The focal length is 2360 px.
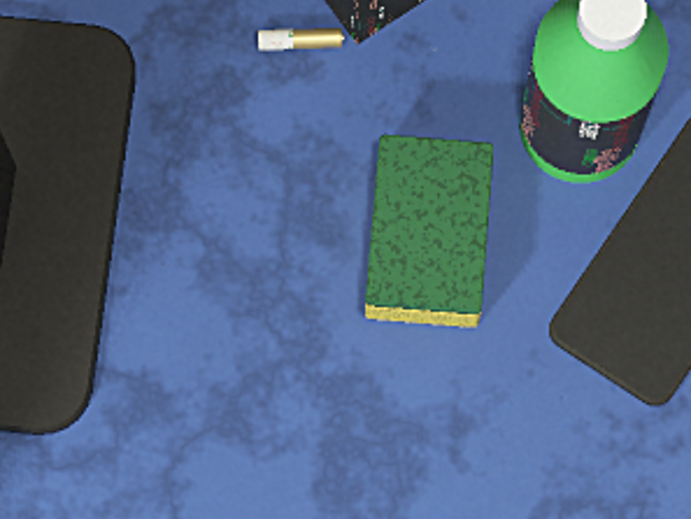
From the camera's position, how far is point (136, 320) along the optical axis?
1.209 m

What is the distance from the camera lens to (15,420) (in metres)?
1.185

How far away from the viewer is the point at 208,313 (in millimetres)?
1210

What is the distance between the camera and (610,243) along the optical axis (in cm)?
121.0

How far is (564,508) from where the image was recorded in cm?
118.2

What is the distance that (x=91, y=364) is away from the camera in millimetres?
1193

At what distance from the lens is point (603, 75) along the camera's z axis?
110.2 centimetres
